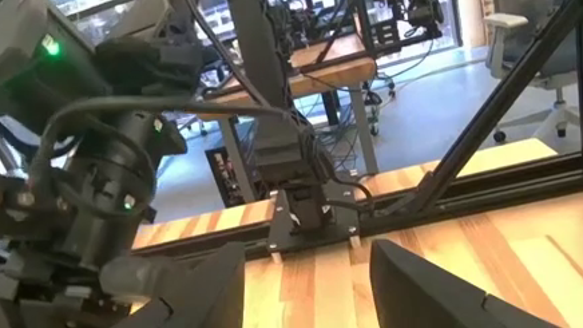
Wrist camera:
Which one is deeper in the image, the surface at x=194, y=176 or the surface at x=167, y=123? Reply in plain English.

Between the surface at x=167, y=123 and the surface at x=194, y=176, the one lying at greater depth is the surface at x=194, y=176.

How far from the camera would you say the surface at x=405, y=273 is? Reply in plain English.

The surface at x=405, y=273 appears at a camera distance of 9 cm.

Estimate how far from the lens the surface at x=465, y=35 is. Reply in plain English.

The camera is separated from the surface at x=465, y=35 by 417 cm.

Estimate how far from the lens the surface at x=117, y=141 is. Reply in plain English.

The z-distance from the camera to the surface at x=117, y=141 is 25 cm.

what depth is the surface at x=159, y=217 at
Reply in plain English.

The camera sees the surface at x=159, y=217 at a depth of 297 cm.

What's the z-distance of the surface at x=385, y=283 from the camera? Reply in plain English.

Along the camera's viewing axis, the surface at x=385, y=283 is 10 cm out.

